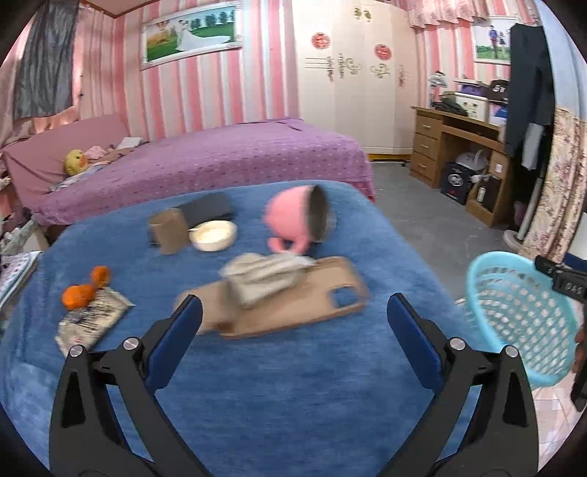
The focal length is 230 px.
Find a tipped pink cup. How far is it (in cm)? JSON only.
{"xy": [297, 220], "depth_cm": 27.1}
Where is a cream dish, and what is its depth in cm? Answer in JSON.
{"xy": [213, 235], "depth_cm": 31.0}
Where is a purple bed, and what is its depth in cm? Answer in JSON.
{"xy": [206, 161], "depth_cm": 90.9}
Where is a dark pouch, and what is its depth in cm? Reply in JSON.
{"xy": [209, 207], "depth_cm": 37.0}
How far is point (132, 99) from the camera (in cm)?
198.5
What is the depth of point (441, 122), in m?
1.476
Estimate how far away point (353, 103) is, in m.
2.122
